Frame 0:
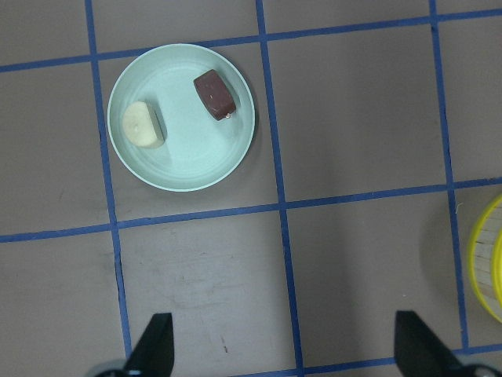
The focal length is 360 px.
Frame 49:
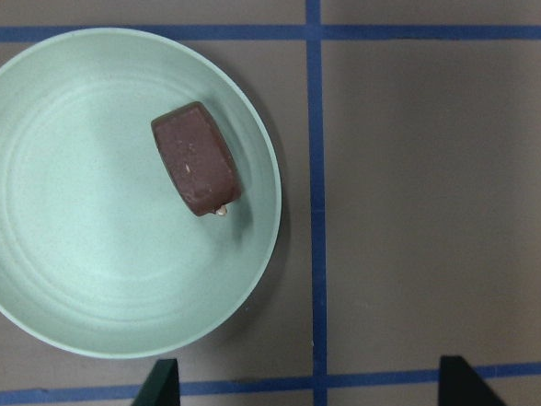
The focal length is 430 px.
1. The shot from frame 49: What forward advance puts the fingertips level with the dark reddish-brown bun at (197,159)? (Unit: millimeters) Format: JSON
{"result_mm": 87}
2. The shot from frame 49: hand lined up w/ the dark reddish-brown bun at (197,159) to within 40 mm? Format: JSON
{"result": false}
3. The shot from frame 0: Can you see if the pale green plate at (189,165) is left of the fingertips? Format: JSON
{"result": true}
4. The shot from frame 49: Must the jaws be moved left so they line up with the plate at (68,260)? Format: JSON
{"result": true}
